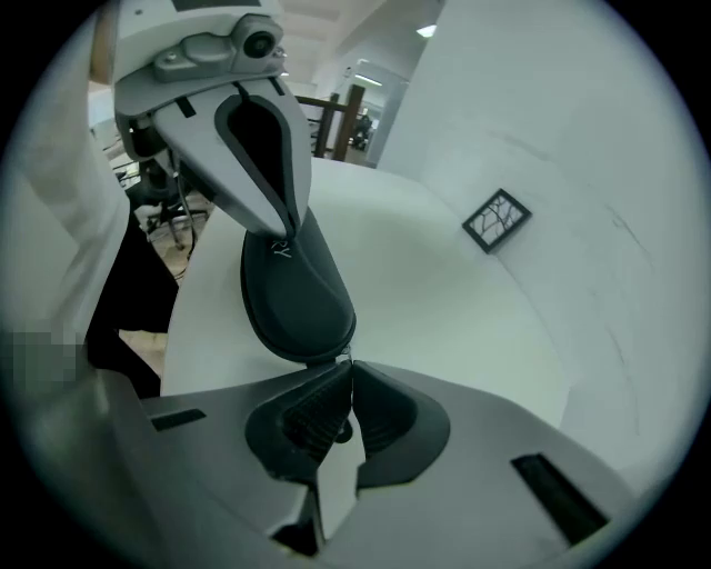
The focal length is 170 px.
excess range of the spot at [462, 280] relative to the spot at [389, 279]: 4.7 centimetres
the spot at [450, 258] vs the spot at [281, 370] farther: the spot at [450, 258]
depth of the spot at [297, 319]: 9.9 centimetres
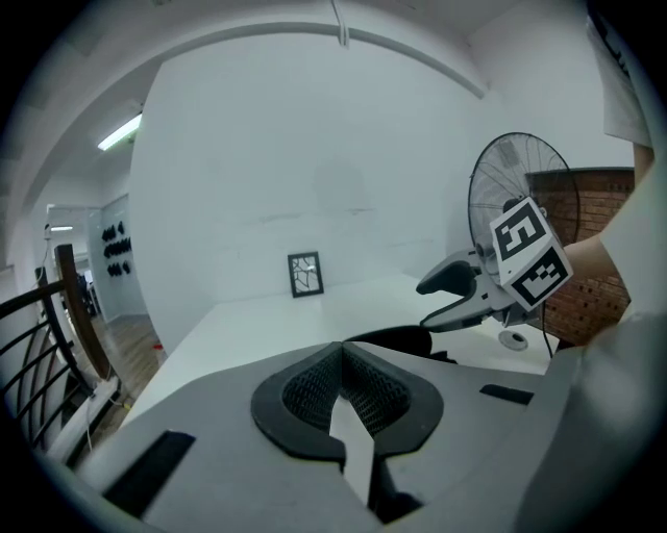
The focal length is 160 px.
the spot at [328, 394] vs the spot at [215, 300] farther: the spot at [215, 300]
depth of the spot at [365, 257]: 62.3 centimetres
